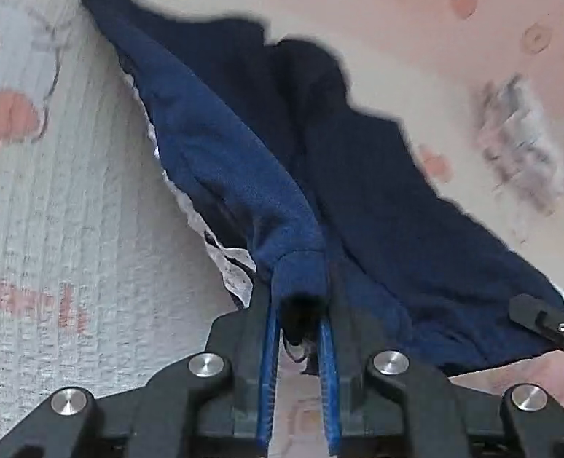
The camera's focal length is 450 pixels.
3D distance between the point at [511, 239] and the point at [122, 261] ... 467 mm.
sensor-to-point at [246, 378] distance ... 84 mm.
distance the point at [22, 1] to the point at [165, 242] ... 180 mm.
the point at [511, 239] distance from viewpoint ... 513 mm.
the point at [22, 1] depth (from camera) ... 224 mm.
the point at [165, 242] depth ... 247 mm.
